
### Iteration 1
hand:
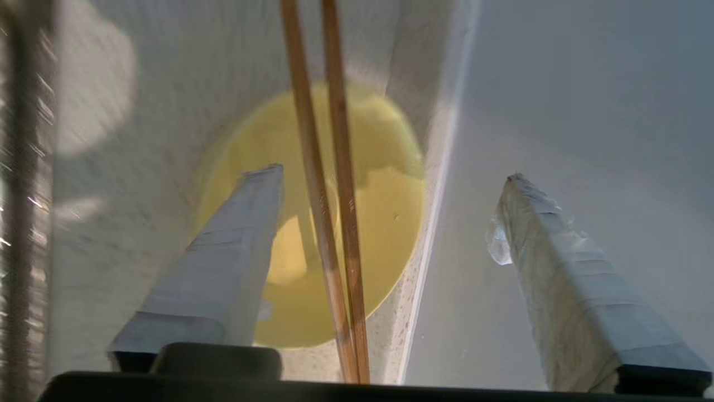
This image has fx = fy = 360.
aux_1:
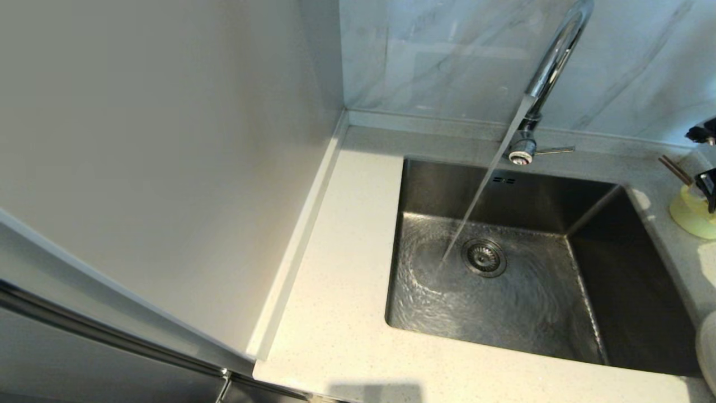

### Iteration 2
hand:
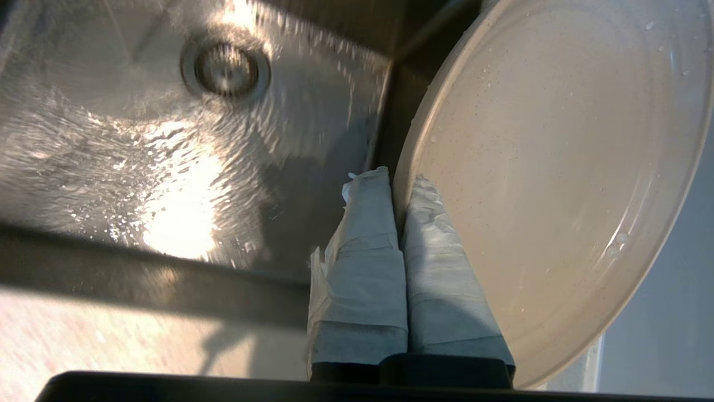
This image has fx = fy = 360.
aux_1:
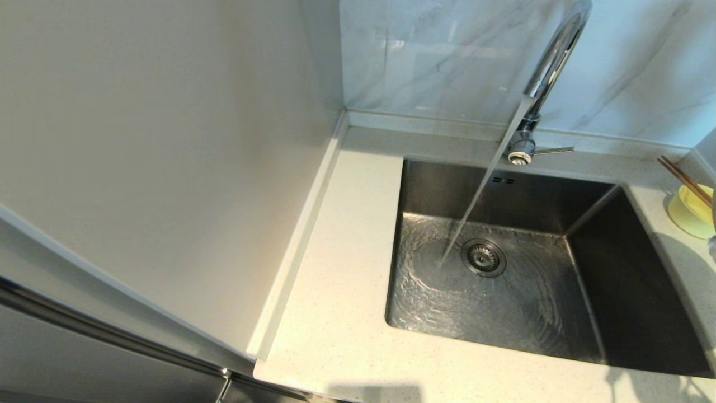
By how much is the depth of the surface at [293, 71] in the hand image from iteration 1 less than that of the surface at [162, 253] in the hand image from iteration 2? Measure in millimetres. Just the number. 264
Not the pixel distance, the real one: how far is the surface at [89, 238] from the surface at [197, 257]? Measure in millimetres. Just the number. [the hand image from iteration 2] 127
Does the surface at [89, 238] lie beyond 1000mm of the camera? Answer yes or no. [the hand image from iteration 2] No
